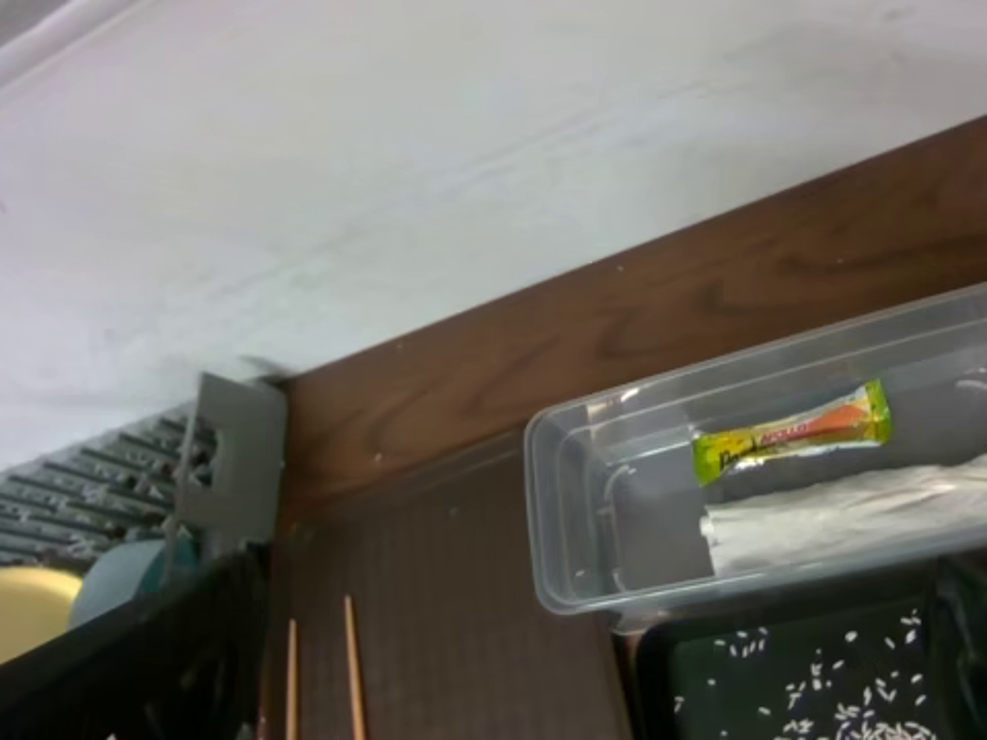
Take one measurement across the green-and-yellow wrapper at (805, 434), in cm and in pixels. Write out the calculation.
Actual span ≈ 13.3 cm
Opposite edges: (696, 469), (886, 409)
Span in pixels = √((886 − 696)² + (469 − 409)²) = 199 px
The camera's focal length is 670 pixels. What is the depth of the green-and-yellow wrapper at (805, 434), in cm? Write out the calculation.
Depth = focal length × actual span / span in pixels = 670 × 13.3 / 199 = 44.8 cm
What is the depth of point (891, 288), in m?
0.498
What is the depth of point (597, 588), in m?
0.451
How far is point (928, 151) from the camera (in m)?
0.537
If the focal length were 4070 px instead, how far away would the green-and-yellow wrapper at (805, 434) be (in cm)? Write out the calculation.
Depth = focal length × actual span / span in pixels = 4070 × 13.3 / 199 = 272.0 cm
